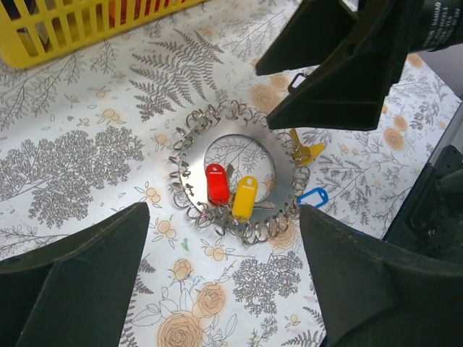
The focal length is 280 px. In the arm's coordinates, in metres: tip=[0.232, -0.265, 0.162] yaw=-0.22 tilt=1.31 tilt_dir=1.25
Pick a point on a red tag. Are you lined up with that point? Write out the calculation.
Red tag: pixel (216, 184)
Where the gripper would land if lowered straight down: (173, 251)
Error right in the picture ≈ 0.038 m
Error up in the picture ≈ 0.069 m
Picture right, in the arm's axes = (cos(yaw), sin(yaw)) = (cos(-0.22), sin(-0.22)) = (0.976, -0.218)
Picture up, in the arm's axes = (-sin(yaw), cos(yaw)) = (0.218, 0.976)
Move = error right × picture right + error up × picture up = 0.038 × (0.976, -0.218) + 0.069 × (0.218, 0.976) = (0.052, 0.059) m
Goal = tip + move = (0.232, -0.265) + (0.052, 0.059) = (0.284, -0.206) m
Distance to move = √(0.052² + 0.059²) = 0.079 m
Lined up (within 0.02 m)? 0.079 ≥ 0.02, so no
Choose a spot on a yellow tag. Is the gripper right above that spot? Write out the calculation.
Yellow tag: pixel (244, 199)
Where the gripper would land if lowered straight down: (173, 251)
Error right in the picture ≈ 0.065 m
Error up in the picture ≈ 0.052 m
Picture right, in the arm's axes = (cos(yaw), sin(yaw)) = (cos(-0.22), sin(-0.22)) = (0.976, -0.218)
Picture up, in the arm's axes = (-sin(yaw), cos(yaw)) = (0.218, 0.976)
Move = error right × picture right + error up × picture up = 0.065 × (0.976, -0.218) + 0.052 × (0.218, 0.976) = (0.075, 0.037) m
Goal = tip + move = (0.232, -0.265) + (0.075, 0.037) = (0.307, -0.228) m
Distance to move = √(0.075² + 0.037²) = 0.084 m
Lined up (within 0.02 m)? 0.084 ≥ 0.02, so no
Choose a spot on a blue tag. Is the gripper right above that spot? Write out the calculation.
Blue tag: pixel (312, 196)
Where the gripper would land if lowered straight down: (173, 251)
Error right in the picture ≈ 0.162 m
Error up in the picture ≈ 0.074 m
Picture right, in the arm's axes = (cos(yaw), sin(yaw)) = (cos(-0.22), sin(-0.22)) = (0.976, -0.218)
Picture up, in the arm's axes = (-sin(yaw), cos(yaw)) = (0.218, 0.976)
Move = error right × picture right + error up × picture up = 0.162 × (0.976, -0.218) + 0.074 × (0.218, 0.976) = (0.174, 0.037) m
Goal = tip + move = (0.232, -0.265) + (0.174, 0.037) = (0.406, -0.228) m
Distance to move = √(0.174² + 0.037²) = 0.178 m
Lined up (within 0.02 m)? 0.178 ≥ 0.02, so no
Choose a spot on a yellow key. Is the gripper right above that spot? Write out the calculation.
Yellow key: pixel (308, 152)
Where the gripper would land if lowered straight down: (173, 251)
Error right in the picture ≈ 0.148 m
Error up in the picture ≈ 0.121 m
Picture right, in the arm's axes = (cos(yaw), sin(yaw)) = (cos(-0.22), sin(-0.22)) = (0.976, -0.218)
Picture up, in the arm's axes = (-sin(yaw), cos(yaw)) = (0.218, 0.976)
Move = error right × picture right + error up × picture up = 0.148 × (0.976, -0.218) + 0.121 × (0.218, 0.976) = (0.171, 0.086) m
Goal = tip + move = (0.232, -0.265) + (0.171, 0.086) = (0.403, -0.179) m
Distance to move = √(0.171² + 0.086²) = 0.191 m
Lined up (within 0.02 m)? 0.191 ≥ 0.02, so no
